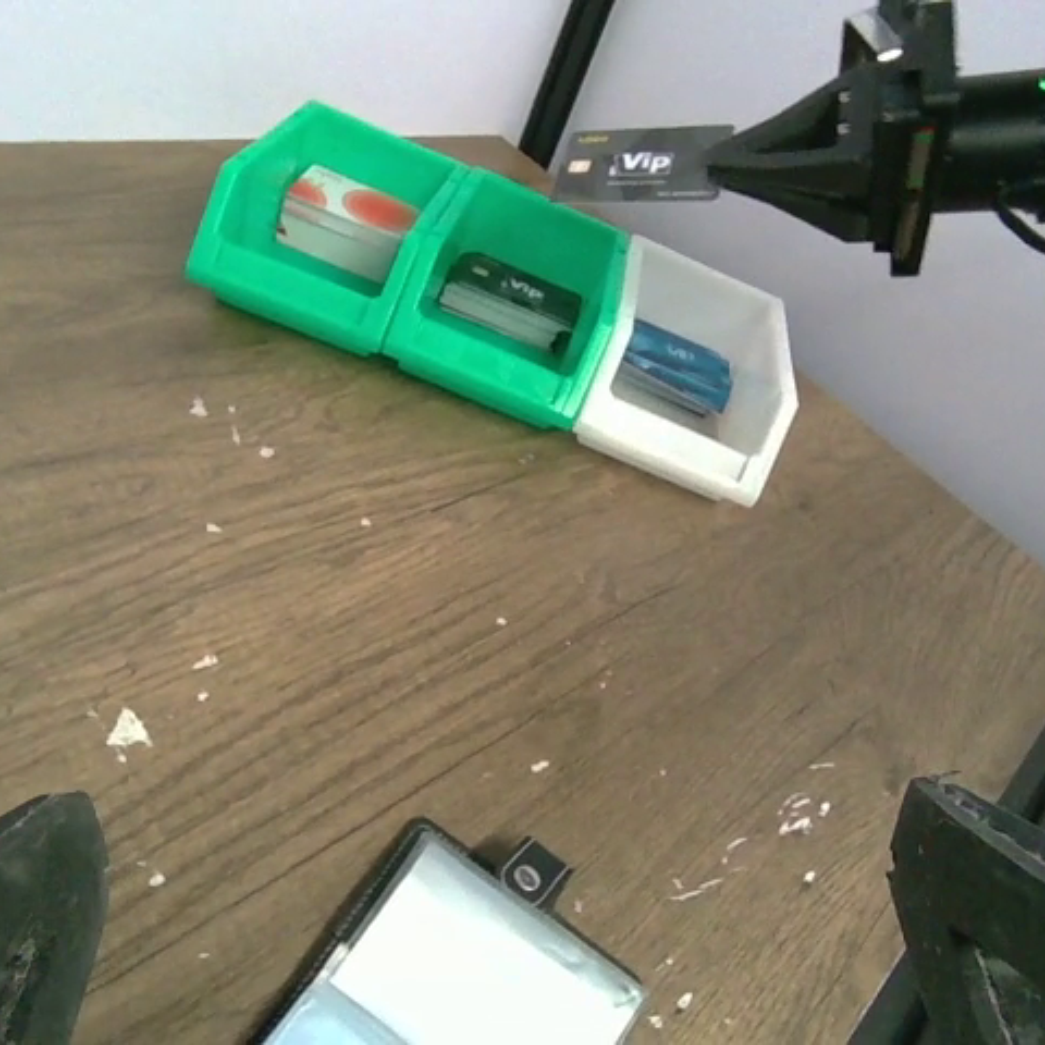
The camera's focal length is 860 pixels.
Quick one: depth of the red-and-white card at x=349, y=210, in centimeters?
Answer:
Estimated at 57.4 cm.
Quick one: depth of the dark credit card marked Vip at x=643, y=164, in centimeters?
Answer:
Estimated at 42.6 cm.
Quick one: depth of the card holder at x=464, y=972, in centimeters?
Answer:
Estimated at 29.2 cm.
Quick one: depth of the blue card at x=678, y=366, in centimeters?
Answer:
Estimated at 60.4 cm.
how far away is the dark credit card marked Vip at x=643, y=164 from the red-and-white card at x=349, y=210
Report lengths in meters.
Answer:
They're about 0.229 m apart.
